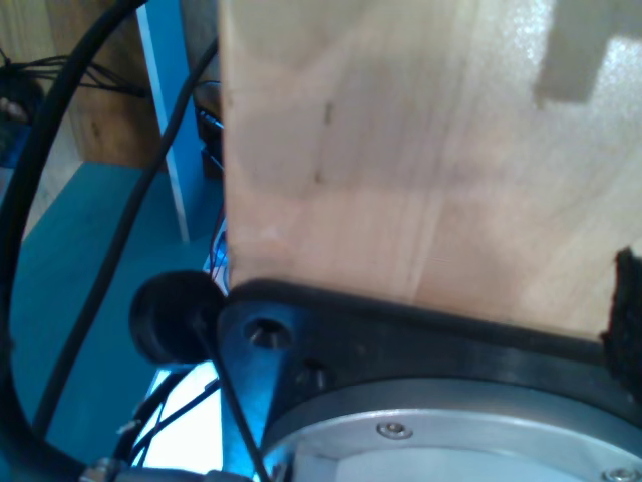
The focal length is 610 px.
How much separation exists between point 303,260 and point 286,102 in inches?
1.51

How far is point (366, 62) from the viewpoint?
0.324ft

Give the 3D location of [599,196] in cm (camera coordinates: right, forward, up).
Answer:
(4.9, 10.7, 0.8)

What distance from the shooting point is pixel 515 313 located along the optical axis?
0.431 ft

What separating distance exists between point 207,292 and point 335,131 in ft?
0.215

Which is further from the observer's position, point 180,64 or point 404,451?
point 180,64

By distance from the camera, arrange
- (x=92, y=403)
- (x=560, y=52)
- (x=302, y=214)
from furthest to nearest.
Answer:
(x=92, y=403) > (x=302, y=214) > (x=560, y=52)

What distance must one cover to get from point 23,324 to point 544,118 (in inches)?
48.39

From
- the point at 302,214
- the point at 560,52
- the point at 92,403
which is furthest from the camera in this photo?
the point at 92,403

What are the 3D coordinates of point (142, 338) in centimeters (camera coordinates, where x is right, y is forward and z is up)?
(-4.2, 14.7, -2.2)

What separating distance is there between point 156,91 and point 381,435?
104.6 cm

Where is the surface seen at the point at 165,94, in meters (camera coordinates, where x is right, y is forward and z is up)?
(-0.279, 1.114, 0.272)

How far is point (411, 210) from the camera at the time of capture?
11.7 centimetres

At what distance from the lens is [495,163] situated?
0.350 feet

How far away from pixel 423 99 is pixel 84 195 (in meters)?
1.424

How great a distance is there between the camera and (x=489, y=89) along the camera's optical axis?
0.322 feet

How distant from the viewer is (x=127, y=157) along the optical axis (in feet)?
4.738

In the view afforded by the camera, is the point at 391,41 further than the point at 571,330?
No

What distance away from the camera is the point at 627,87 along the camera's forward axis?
0.307ft

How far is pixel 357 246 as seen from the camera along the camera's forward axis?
4.98 inches

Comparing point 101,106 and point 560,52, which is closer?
point 560,52

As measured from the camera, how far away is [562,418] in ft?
0.438
